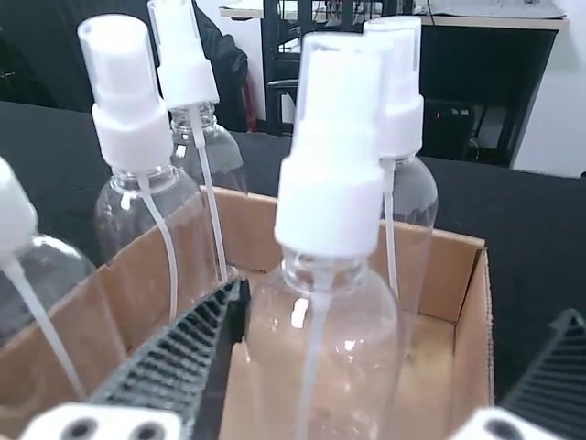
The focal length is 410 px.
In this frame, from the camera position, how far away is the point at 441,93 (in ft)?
5.329

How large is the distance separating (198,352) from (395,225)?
0.336ft

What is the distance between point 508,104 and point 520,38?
9.13 inches

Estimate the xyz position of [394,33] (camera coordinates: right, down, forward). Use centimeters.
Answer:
(3.0, -5.9, 13.2)

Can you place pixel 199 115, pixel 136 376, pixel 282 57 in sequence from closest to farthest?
pixel 136 376
pixel 199 115
pixel 282 57

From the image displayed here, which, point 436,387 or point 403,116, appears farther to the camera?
point 436,387

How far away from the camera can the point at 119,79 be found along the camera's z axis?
0.436 ft

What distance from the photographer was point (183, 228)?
0.176 metres

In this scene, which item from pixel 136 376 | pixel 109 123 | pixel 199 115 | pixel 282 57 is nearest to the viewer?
pixel 136 376

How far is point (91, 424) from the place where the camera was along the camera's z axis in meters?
0.073

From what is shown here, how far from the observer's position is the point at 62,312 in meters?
0.125

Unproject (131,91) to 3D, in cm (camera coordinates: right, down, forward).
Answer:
(-5.6, -4.2, 13.6)

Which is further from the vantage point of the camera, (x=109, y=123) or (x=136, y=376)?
(x=109, y=123)

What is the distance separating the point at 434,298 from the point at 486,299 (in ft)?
0.180

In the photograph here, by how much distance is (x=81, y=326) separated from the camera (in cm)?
13.3

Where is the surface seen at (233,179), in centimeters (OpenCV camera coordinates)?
(-3.6, -2.2, 22.5)

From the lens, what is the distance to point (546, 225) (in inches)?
11.91

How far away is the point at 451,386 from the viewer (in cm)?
20.1

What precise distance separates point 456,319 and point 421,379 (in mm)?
44

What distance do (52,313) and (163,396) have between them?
0.202 feet

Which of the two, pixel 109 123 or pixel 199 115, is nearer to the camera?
pixel 109 123

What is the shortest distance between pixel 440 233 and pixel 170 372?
0.516ft

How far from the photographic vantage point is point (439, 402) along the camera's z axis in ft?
0.638
